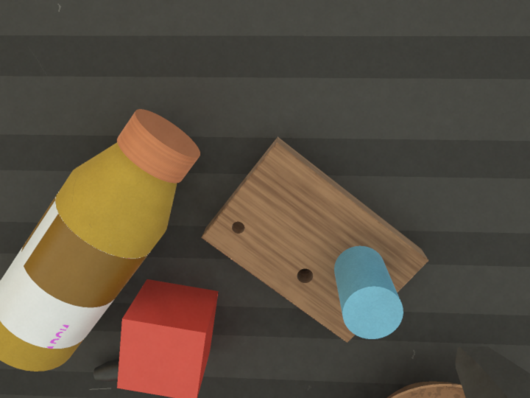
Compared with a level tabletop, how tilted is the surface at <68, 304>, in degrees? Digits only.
23
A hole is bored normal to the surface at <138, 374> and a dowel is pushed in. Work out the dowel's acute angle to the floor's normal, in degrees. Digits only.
0
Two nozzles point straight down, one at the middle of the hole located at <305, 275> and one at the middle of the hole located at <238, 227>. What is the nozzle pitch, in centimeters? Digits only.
4
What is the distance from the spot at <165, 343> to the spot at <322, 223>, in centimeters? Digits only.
8
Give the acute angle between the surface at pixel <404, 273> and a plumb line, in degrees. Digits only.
90
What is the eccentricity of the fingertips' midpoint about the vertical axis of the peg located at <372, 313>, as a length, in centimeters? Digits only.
5
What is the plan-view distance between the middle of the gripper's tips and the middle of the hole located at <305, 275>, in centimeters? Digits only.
4
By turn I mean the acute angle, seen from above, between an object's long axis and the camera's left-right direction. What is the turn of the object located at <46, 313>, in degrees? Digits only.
52
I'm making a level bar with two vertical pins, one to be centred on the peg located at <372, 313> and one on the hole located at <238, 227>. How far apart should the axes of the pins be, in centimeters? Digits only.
6
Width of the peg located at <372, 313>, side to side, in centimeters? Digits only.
2
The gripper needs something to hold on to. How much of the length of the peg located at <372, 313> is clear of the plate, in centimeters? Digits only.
4
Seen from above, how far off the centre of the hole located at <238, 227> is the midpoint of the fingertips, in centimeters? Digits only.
1
